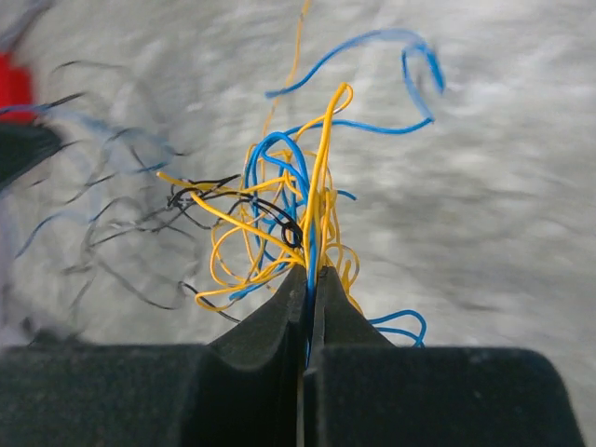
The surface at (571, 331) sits 156 millimeters from the camera.
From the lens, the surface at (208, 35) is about 295 millimeters away.
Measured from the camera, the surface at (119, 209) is 412 millimeters away.
